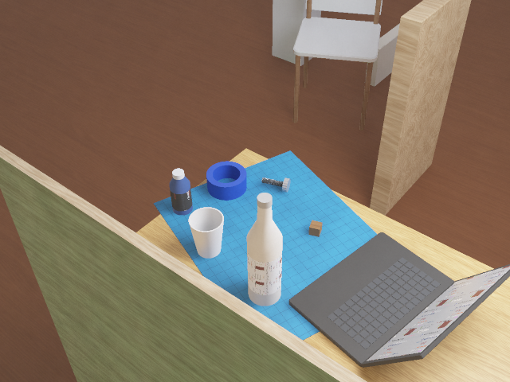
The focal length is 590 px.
the block at <315, 228> distance from viewpoint: 4.9 feet
the bottle at <264, 255> camera distance: 4.1 feet
distance from camera to the spot at pixel <315, 223>: 5.0 feet
the bottle at <264, 255> to the cup at <207, 239> dist: 0.7 feet
the cup at <207, 239> camera range: 4.6 feet
the bolt at <278, 183> minus the spot at pixel <418, 302> depth: 1.0 feet
more remote of the spot at pixel <382, 202> and the spot at pixel <163, 212>: The spot at pixel <382, 202>
distant one of the spot at pixel <498, 263>, the spot at pixel <104, 147>: The spot at pixel <104, 147>
